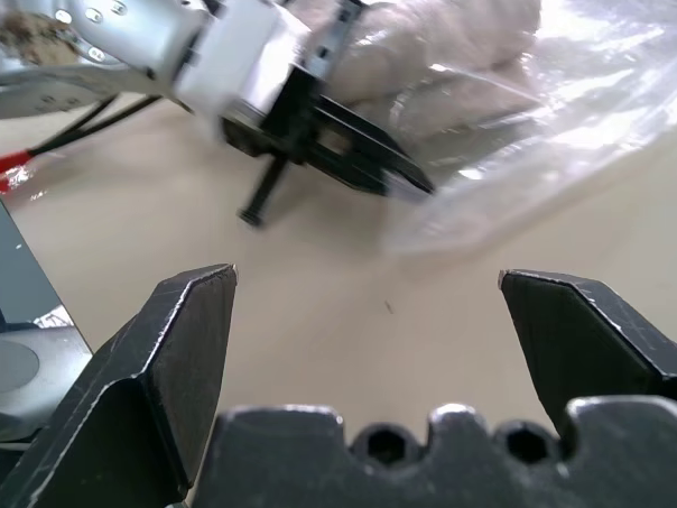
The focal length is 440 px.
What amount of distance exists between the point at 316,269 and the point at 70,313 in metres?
0.129

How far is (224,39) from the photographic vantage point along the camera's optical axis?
0.583 feet

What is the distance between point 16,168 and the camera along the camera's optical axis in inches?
11.25

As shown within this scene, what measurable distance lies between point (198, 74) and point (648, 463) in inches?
7.44

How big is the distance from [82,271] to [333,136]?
15.5cm

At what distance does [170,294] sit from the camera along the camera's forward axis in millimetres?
73

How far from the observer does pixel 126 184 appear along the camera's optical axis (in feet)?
0.897

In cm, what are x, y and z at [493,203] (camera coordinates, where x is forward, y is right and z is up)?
(22.6, 7.9, 2.6)

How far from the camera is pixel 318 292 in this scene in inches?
8.44

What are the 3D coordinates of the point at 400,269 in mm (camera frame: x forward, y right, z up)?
(216, 30, -8)

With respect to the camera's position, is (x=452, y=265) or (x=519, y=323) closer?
(x=519, y=323)

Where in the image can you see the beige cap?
[433, 42]

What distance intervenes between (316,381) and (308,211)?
0.093 metres

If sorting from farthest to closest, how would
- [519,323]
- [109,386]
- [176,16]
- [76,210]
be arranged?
1. [76,210]
2. [176,16]
3. [519,323]
4. [109,386]

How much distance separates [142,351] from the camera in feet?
0.200

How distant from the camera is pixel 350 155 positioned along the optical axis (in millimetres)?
210

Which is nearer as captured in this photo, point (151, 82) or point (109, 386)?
point (109, 386)

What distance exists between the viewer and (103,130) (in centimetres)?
30.2
